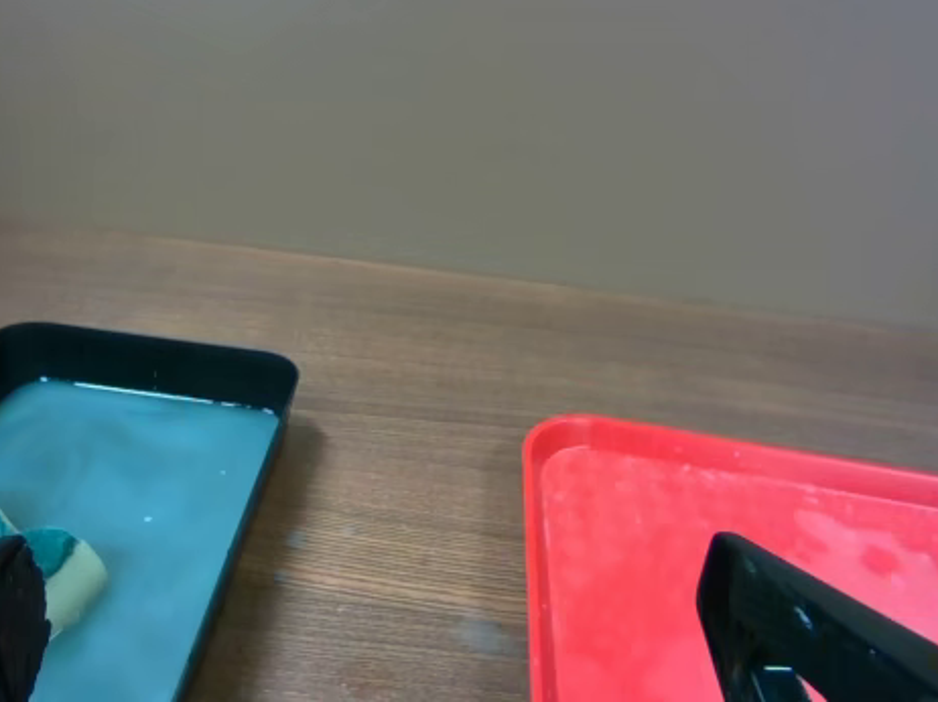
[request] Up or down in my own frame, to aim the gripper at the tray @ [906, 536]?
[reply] Go down.
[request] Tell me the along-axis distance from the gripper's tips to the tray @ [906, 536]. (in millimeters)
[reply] That'd be 199 millimeters.
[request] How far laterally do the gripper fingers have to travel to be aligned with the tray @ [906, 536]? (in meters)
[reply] Roughly 0.289 meters right for the tray @ [906, 536].
